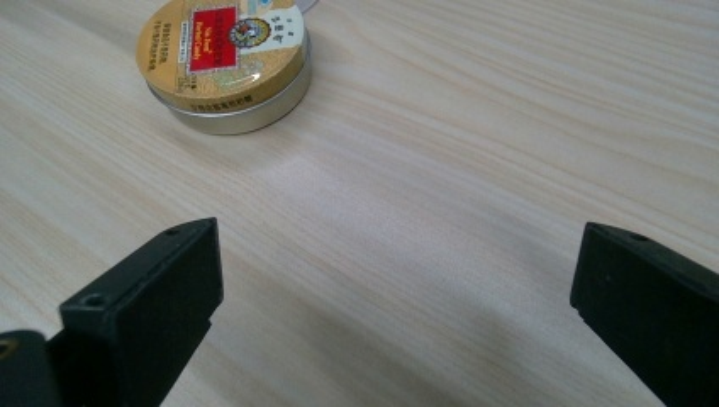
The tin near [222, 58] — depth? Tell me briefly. It's about 145 mm away.
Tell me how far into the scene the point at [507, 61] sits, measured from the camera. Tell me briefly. 173 mm, roughly.
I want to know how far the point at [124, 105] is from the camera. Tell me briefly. Somewhere near 166 mm.
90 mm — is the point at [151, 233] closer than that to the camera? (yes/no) No
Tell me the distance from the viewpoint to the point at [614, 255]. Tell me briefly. Looks like 75 mm.
